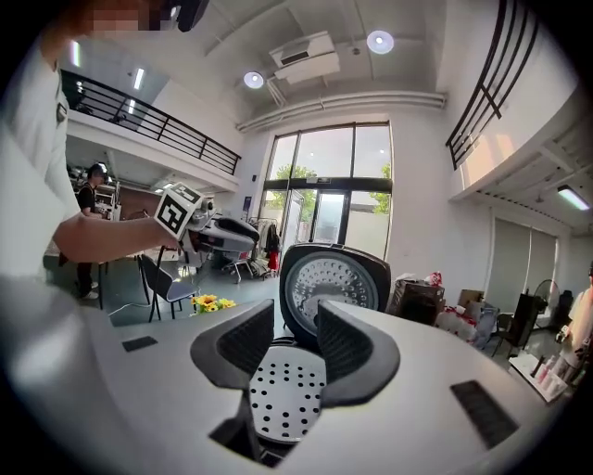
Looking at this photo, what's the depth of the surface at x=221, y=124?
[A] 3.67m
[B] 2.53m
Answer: [A]
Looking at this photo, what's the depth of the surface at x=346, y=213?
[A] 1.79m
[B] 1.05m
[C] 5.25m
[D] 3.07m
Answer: [D]
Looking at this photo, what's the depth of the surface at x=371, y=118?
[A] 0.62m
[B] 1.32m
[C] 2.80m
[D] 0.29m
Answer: [C]
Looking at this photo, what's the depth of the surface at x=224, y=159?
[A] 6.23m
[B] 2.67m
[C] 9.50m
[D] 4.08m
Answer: [D]
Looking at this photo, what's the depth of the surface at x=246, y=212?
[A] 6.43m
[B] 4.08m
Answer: [B]
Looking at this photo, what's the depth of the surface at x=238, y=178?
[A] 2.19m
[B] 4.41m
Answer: [B]
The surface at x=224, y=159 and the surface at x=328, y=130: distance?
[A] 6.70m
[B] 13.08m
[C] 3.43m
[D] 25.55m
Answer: [C]
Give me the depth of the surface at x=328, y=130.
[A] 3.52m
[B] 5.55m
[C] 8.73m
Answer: [A]
